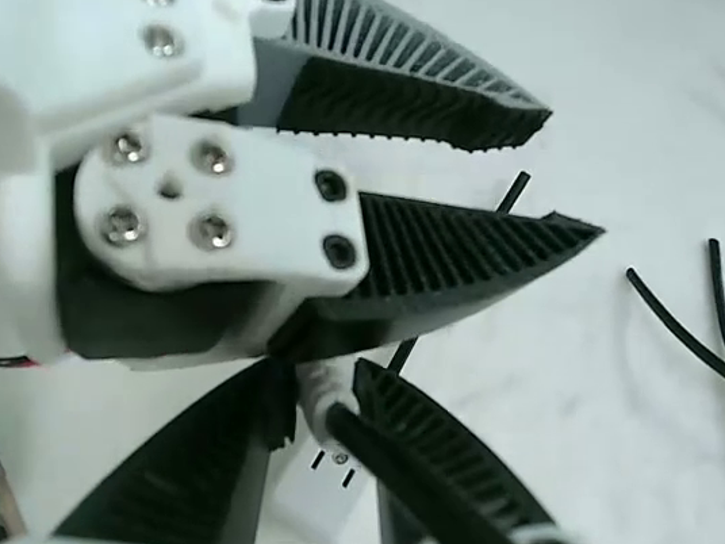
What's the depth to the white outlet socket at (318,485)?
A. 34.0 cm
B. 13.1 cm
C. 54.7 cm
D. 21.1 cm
D. 21.1 cm

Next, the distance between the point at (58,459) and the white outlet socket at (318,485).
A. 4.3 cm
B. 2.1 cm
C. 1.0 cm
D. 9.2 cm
D. 9.2 cm

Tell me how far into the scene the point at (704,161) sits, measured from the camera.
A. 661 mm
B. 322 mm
B. 322 mm

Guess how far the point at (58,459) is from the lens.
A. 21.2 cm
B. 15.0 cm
A. 21.2 cm

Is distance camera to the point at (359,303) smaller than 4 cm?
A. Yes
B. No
B. No

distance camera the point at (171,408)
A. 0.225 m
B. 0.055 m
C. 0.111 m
A. 0.225 m

